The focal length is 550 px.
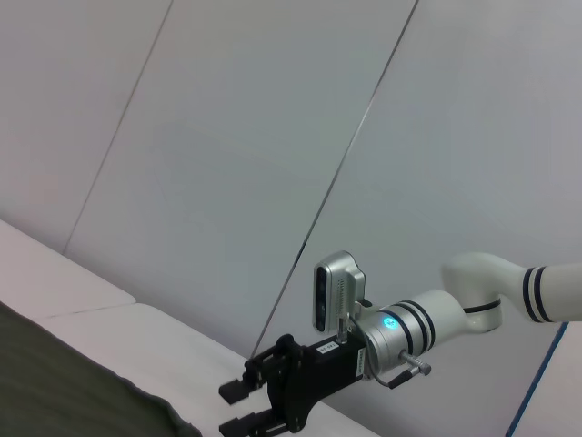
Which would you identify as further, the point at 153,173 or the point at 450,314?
the point at 153,173

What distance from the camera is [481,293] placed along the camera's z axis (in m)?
0.610

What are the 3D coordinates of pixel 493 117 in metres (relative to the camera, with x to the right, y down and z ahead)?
(0.298, -0.149, 0.800)

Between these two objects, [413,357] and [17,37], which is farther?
[17,37]

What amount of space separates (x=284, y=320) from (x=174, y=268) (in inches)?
7.87

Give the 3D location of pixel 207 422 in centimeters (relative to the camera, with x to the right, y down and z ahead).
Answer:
(-8.2, 21.3, 59.3)

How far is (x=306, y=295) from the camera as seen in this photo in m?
0.852

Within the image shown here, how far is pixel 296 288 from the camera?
33.70 inches

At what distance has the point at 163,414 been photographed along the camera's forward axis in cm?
55.4

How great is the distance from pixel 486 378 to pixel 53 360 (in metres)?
0.569

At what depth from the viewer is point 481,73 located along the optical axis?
2.646ft

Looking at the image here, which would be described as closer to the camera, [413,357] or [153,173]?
[413,357]

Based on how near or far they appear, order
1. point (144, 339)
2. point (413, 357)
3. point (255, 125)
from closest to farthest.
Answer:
1. point (413, 357)
2. point (144, 339)
3. point (255, 125)

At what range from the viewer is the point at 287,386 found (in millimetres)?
492

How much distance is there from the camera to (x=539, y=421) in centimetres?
77.9

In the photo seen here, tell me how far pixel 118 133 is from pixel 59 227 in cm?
19.0

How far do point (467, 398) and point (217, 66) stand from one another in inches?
24.80

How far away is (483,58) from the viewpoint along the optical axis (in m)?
0.807

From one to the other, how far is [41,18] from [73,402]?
0.723 meters

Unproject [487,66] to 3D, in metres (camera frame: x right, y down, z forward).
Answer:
(0.291, -0.224, 0.805)

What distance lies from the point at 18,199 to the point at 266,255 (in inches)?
17.83

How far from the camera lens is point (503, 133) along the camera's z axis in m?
0.796

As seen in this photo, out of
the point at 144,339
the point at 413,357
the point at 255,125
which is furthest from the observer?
the point at 255,125
